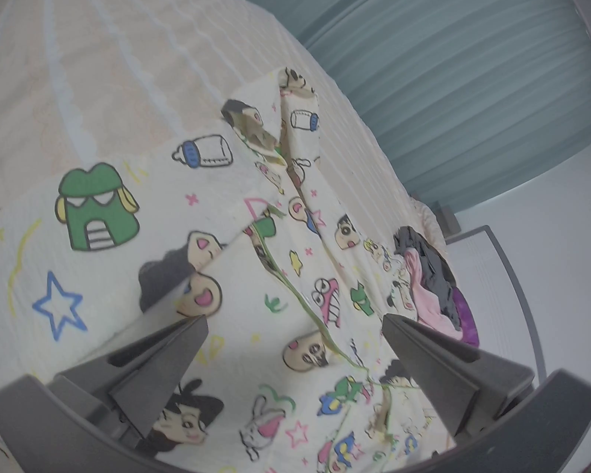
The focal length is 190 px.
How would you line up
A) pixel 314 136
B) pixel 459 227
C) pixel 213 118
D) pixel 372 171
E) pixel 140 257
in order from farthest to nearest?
1. pixel 459 227
2. pixel 372 171
3. pixel 314 136
4. pixel 213 118
5. pixel 140 257

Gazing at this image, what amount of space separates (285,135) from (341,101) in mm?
749

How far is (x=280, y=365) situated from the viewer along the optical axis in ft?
0.391

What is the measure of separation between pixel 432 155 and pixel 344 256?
148.4 centimetres

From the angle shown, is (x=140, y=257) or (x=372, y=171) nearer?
(x=140, y=257)

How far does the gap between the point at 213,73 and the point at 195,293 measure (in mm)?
254

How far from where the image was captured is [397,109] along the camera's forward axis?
105.8 centimetres

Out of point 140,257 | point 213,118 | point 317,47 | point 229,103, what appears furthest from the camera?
point 317,47

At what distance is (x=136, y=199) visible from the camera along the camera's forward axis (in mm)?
86

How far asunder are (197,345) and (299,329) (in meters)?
0.079

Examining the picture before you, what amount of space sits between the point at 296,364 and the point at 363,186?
392mm

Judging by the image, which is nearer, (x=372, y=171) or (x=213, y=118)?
(x=213, y=118)

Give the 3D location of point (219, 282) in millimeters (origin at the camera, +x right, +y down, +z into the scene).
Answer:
(-46, 28, 111)

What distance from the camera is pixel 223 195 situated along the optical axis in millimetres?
129

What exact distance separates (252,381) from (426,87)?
159.4 cm

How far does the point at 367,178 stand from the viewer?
0.480m

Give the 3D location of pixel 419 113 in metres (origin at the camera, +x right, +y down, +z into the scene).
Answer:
(0.854, -0.826, 1.023)

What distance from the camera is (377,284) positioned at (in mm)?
260

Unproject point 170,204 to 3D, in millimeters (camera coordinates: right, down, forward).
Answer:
(-75, -18, 102)

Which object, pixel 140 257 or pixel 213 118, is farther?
pixel 213 118

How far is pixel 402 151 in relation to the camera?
1.238m

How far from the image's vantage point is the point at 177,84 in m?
0.137

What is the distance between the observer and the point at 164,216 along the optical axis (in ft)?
0.315
